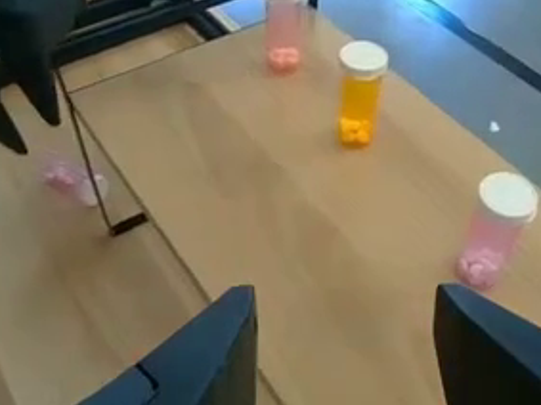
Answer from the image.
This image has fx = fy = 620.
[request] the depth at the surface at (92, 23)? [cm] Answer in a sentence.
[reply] Its depth is about 72.2 cm.
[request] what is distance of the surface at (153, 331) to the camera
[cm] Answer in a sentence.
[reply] Its depth is about 46.5 cm.
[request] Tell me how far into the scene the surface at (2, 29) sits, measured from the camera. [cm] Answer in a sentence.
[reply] It's about 41.5 cm away.
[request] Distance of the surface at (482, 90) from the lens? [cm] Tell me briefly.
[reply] 194.5 cm or so.
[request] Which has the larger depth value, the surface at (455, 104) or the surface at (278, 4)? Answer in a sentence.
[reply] The surface at (455, 104) is deeper.
